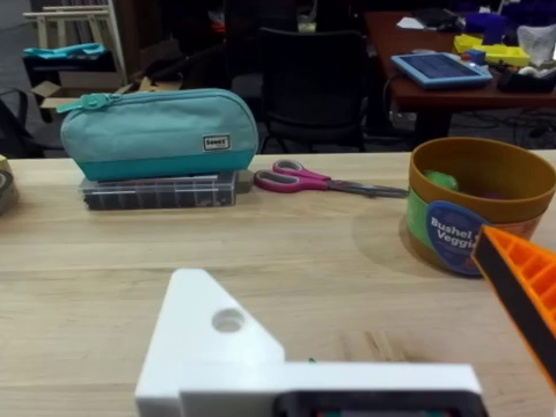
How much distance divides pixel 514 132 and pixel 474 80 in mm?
1992

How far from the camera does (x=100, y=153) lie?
0.53 metres

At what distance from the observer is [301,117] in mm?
1922

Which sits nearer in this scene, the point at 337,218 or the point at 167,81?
the point at 337,218

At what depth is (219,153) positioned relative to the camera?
55.0 cm

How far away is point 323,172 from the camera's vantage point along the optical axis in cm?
62.0

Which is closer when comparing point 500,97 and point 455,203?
point 455,203

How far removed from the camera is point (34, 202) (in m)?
0.56

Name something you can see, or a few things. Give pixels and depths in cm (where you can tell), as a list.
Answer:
- bucket (480, 203): 36.7 cm
- orange wedge (535, 302)
- bare white holder (209, 336)

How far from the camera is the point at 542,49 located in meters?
1.42

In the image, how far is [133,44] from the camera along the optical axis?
304.3 centimetres

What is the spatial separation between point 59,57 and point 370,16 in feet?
7.11

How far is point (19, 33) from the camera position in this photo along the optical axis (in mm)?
4158

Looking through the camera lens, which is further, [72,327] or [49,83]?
[49,83]

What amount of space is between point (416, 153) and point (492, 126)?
9.712 feet

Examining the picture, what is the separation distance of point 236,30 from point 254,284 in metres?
2.43

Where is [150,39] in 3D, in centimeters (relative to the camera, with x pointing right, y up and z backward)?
(-97.7, 128.7, -324.7)

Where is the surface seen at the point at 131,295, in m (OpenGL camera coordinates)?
(-0.142, -0.085, -0.409)
